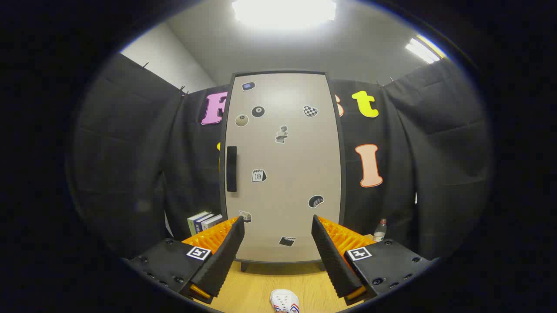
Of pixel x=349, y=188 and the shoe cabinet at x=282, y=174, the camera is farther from pixel x=349, y=188.
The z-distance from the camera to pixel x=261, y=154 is forty-one centimetres.
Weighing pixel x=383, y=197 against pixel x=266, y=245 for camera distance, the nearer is pixel x=266, y=245.
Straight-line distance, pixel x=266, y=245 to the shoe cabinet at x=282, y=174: twenty-eight centimetres.
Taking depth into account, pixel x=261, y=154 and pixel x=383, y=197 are seventy-nine centimetres apart.
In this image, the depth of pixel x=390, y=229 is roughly fifty-seven centimetres.
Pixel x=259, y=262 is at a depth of thirty-nine centimetres.
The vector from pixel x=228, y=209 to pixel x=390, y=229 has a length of eighty-nine centimetres.
